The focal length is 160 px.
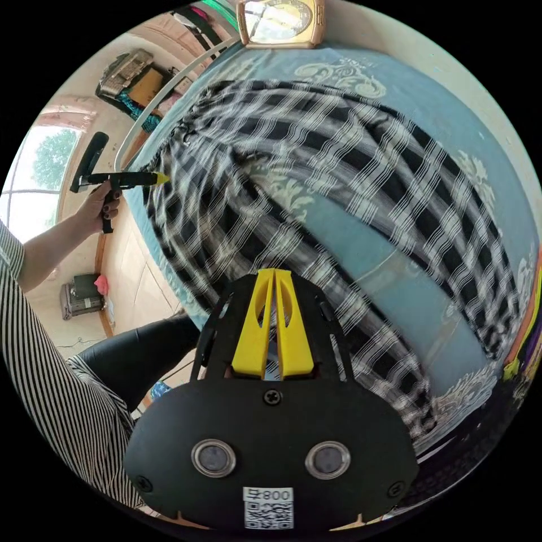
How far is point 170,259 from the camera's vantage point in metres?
0.274

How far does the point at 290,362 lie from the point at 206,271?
23.4 centimetres

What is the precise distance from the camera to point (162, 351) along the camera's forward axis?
0.986 feet

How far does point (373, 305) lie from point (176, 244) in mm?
347

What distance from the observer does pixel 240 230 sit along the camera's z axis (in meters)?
0.231

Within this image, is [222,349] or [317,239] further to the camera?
[317,239]

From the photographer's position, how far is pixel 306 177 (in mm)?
198

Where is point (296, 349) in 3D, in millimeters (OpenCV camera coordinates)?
(11, 33, 66)

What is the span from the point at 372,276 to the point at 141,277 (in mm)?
1689

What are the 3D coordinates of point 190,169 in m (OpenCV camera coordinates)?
(-0.174, -0.224, 0.261)

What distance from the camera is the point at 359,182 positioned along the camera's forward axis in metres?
0.175

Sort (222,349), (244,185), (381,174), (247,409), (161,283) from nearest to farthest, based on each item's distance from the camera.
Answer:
(247,409), (222,349), (381,174), (244,185), (161,283)

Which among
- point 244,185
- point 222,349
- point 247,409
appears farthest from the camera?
point 244,185

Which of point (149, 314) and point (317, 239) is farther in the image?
point (149, 314)

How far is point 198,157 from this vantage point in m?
0.253

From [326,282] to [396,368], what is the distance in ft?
0.577

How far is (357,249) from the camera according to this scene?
18.7cm

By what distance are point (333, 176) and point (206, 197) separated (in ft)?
0.699

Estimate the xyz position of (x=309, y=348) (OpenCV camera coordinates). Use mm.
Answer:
(16, 33, 66)

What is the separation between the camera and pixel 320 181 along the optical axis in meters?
0.194

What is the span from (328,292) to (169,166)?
44.5cm

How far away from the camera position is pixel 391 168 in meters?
0.151

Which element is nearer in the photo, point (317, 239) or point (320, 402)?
point (320, 402)
